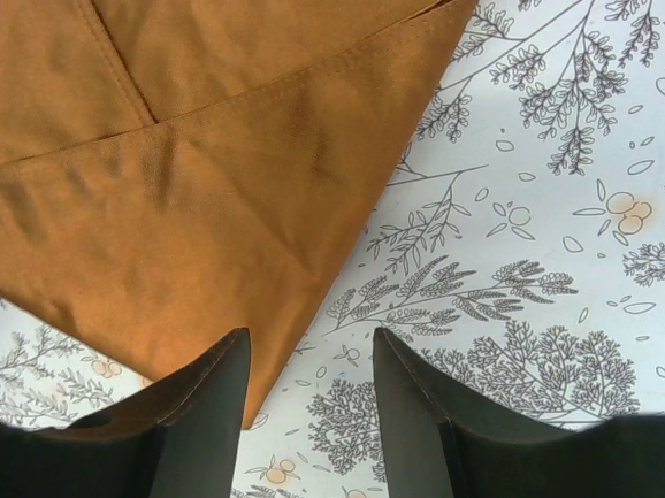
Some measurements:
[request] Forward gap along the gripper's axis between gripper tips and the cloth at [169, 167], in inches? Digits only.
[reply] 3.6
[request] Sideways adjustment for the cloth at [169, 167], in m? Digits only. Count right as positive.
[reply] -0.065
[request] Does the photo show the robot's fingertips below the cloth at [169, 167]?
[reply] yes
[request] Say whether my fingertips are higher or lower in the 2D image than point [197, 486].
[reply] higher
